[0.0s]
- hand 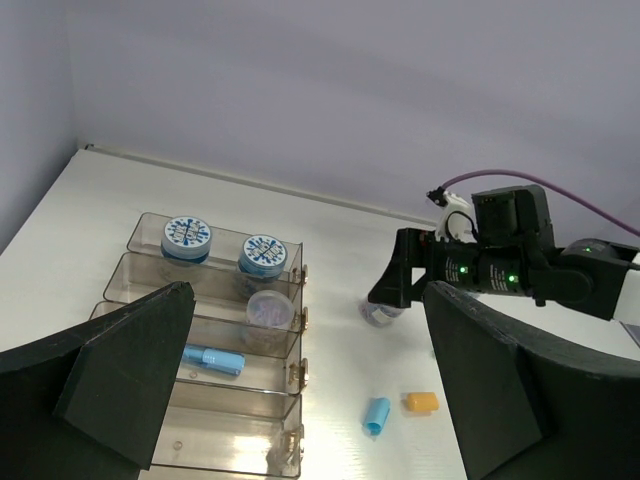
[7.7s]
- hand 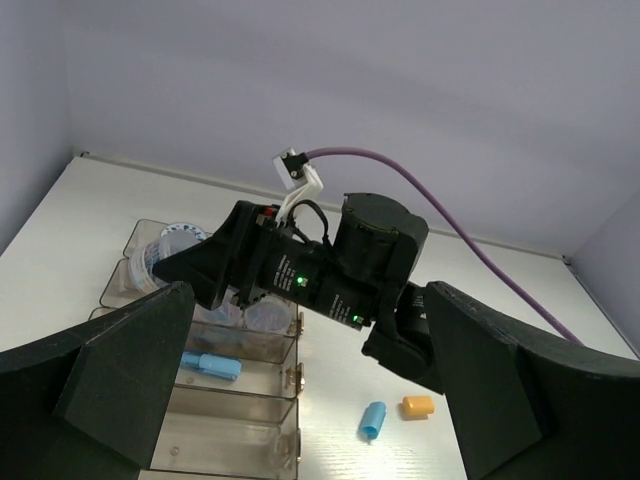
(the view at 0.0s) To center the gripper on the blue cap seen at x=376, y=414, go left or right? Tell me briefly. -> Should be right.
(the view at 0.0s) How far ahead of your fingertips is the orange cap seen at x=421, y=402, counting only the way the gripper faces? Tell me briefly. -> Approx. 77 millimetres.
